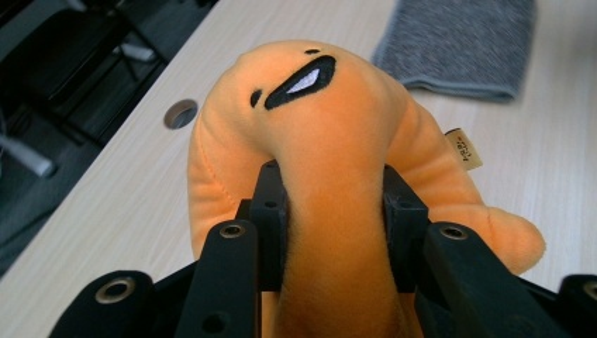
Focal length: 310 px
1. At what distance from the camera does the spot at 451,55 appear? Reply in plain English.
Depth: 11.9 inches.
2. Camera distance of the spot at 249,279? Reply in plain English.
Looks like 2.2 inches.
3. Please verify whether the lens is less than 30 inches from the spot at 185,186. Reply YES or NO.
YES
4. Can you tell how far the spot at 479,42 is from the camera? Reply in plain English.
Close to 11.8 inches.
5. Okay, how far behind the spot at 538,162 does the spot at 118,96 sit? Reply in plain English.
About 52.9 inches.
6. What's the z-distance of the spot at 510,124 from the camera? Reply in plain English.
Around 10.5 inches.
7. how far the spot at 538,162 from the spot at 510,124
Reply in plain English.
roughly 1.6 inches
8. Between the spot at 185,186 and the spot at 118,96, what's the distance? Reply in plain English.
That's roughly 61.0 inches.
